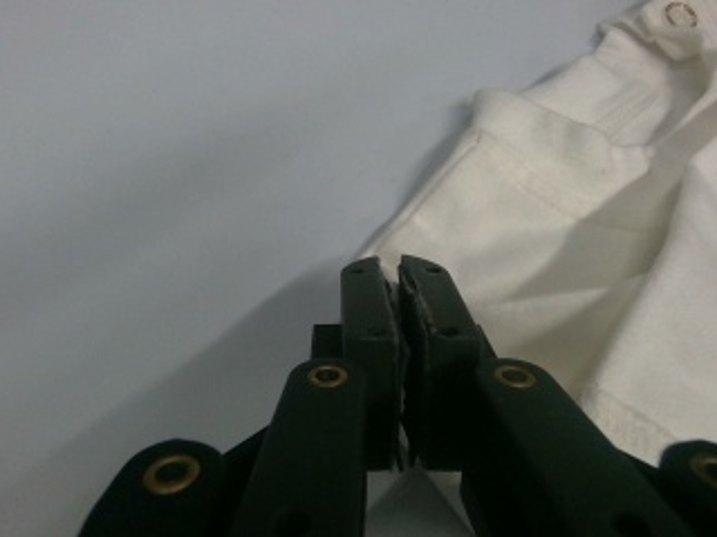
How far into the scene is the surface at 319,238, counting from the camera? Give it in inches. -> 4.8 in
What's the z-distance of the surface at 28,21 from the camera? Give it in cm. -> 13.0 cm
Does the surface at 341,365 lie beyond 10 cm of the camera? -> no
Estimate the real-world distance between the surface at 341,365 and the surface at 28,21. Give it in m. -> 0.134 m
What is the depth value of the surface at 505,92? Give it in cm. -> 12.7 cm
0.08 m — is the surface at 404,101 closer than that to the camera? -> no
